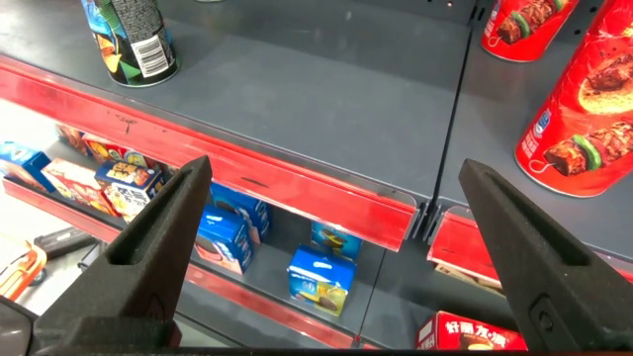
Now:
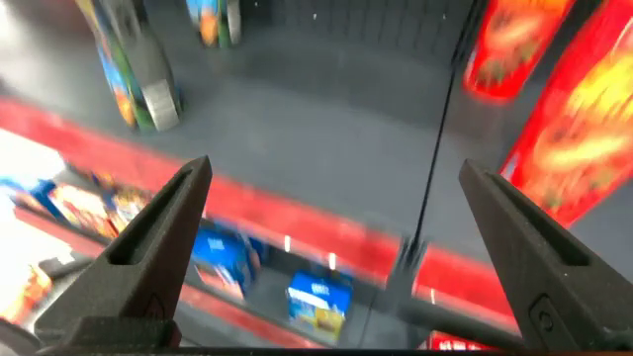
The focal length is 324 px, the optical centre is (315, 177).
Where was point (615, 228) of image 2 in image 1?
out of view
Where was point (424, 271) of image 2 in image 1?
[440, 239]
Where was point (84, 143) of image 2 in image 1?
[69, 102]
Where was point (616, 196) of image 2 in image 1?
out of view
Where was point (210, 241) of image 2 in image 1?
[209, 218]
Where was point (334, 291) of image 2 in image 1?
[337, 268]
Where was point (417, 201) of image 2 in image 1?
[434, 163]
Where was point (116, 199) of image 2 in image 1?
[111, 173]
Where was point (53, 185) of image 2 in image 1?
[45, 156]
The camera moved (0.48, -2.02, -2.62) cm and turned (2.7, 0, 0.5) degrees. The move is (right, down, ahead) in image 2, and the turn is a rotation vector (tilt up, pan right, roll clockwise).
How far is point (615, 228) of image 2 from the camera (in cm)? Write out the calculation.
Match in image 1: out of view, so can't triangulate
Depth by eye ≈ 26.3 cm
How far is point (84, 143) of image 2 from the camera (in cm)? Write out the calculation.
Match in image 1: (69, 102)
Lens distortion: small
Corrected for the turn = (69, 102) rotated by (-2.7, 0, -0.5) degrees = (71, 120)
Shift in y = 120 - 143 = -23 px
Pixels from centre = 120 - 177 = -57 px
Depth = (focal length · move down - pixels from centre · move ahead) / shift = (324 · (-2.02) - (-57) · (-2.62)) / (-23) = (-654.48 - 149.34) / (-23) = -803.82 / (-23) = 34.9 cm
